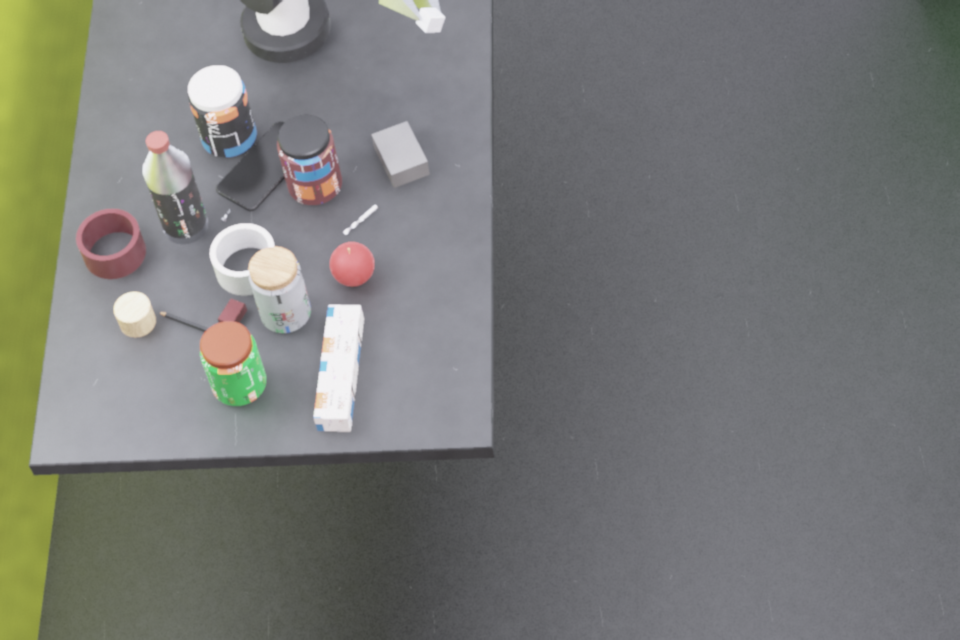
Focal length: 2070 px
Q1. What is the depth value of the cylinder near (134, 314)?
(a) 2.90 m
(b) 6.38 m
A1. (a) 2.90 m

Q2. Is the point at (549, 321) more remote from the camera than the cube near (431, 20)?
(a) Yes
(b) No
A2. (a) Yes

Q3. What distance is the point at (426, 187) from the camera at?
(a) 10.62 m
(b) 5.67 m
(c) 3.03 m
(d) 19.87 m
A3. (c) 3.03 m

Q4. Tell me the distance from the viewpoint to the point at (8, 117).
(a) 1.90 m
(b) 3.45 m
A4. (b) 3.45 m

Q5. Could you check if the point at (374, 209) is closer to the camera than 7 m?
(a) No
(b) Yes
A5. (b) Yes

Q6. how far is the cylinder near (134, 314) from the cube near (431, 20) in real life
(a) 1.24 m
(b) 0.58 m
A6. (b) 0.58 m

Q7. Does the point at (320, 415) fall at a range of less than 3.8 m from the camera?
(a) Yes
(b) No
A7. (a) Yes

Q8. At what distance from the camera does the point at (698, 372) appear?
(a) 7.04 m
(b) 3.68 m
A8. (b) 3.68 m

